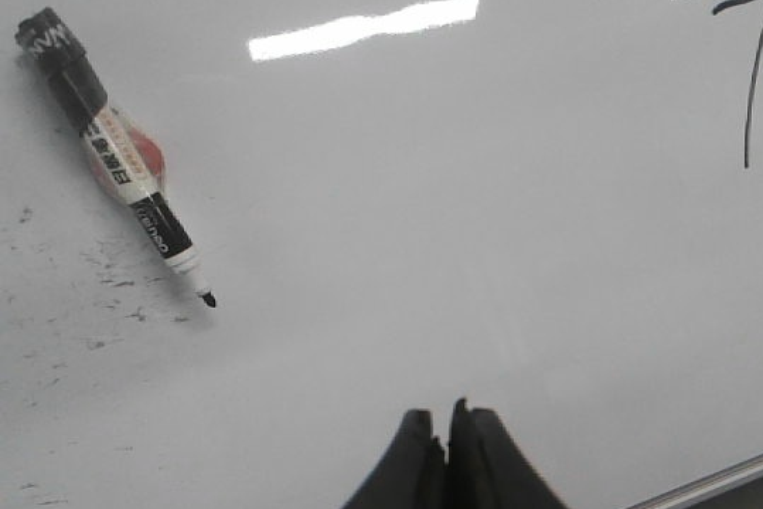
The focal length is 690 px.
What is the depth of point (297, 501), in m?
0.397
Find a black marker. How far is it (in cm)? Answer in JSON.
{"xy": [128, 162], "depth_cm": 29.8}
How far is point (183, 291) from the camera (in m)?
0.346
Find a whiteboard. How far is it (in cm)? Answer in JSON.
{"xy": [501, 209], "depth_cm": 38.6}
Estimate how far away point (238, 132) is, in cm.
33.3
